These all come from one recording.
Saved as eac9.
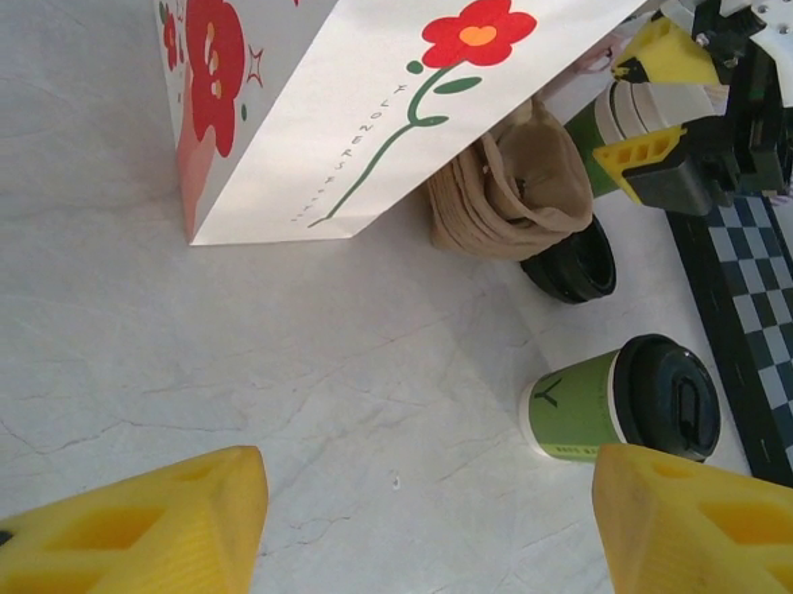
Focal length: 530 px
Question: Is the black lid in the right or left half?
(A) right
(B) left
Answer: (A)

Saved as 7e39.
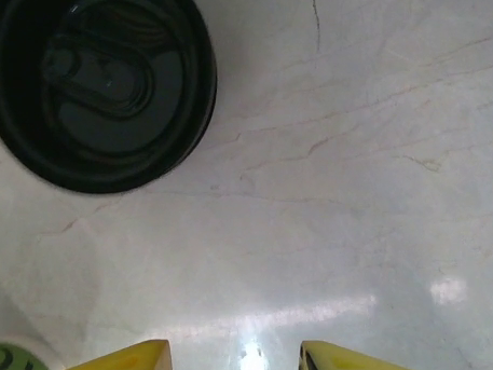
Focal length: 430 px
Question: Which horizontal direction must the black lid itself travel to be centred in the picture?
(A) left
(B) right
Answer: (B)

